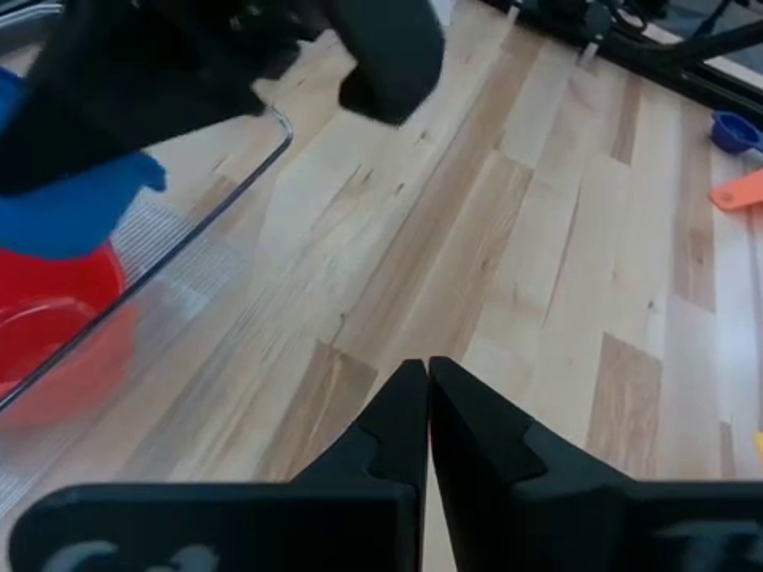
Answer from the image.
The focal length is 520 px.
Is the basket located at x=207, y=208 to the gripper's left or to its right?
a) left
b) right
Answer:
a
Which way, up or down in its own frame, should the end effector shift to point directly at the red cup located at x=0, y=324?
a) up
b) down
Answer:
b
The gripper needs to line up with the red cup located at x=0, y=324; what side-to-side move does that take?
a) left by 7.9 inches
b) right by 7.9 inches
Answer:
a
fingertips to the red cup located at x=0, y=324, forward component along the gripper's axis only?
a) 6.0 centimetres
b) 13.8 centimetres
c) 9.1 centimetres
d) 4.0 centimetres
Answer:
b
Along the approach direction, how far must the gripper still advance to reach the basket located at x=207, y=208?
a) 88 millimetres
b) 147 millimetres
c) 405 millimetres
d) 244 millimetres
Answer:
d
